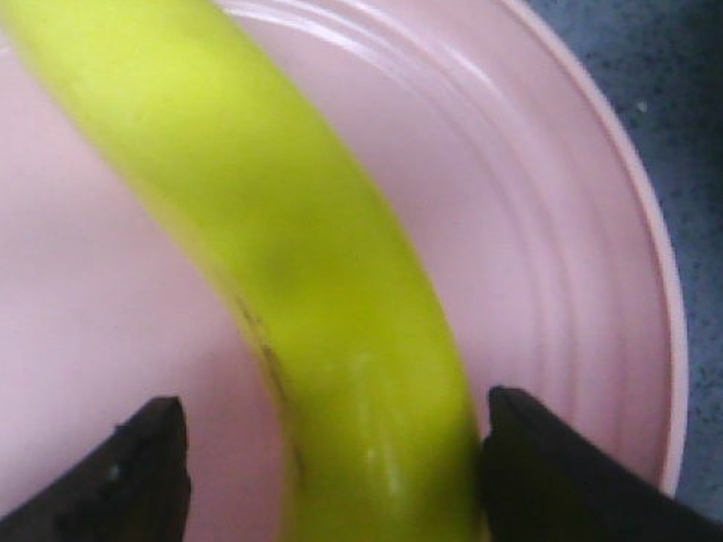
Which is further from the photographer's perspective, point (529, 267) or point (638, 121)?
point (638, 121)

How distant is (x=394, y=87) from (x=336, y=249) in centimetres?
6.8

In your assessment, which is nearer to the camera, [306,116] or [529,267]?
[306,116]

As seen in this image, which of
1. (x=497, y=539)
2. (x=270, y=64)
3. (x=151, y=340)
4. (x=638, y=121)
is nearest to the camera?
(x=497, y=539)

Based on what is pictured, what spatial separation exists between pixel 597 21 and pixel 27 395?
0.542 feet

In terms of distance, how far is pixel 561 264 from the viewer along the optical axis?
167mm

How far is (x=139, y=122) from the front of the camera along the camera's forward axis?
124 mm

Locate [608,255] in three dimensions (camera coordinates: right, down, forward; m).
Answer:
(0.054, -0.003, 0.163)

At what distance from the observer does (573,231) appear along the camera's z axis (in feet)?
0.544

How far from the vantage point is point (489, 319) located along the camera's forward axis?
0.166 m

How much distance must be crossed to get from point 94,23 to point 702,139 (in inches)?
5.87

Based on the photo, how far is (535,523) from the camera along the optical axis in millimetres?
93

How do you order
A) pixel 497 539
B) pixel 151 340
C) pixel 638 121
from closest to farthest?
pixel 497 539
pixel 151 340
pixel 638 121

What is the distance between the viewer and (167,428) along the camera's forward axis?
99 millimetres

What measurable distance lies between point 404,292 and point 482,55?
7.2 cm

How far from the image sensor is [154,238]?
0.526 ft

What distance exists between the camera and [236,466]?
0.152 meters

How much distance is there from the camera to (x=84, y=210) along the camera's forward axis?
159 mm

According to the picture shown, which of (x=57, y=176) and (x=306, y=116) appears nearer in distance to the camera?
(x=306, y=116)

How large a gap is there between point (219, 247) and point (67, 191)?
0.056 metres

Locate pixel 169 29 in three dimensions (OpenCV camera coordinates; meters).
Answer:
(-0.033, -0.041, 0.125)

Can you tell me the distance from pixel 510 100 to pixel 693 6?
7.2 cm

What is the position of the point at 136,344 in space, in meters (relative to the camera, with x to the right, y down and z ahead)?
(-0.048, 0.016, 0.155)
